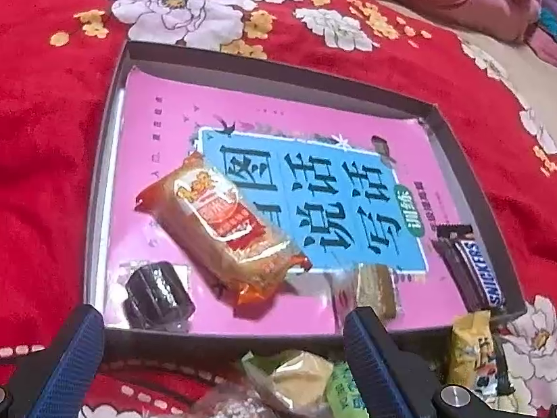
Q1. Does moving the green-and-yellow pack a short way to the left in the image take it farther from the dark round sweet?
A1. no

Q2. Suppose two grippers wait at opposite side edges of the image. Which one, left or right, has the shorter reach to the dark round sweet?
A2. left

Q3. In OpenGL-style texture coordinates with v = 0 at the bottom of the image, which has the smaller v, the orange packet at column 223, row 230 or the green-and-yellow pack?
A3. the green-and-yellow pack

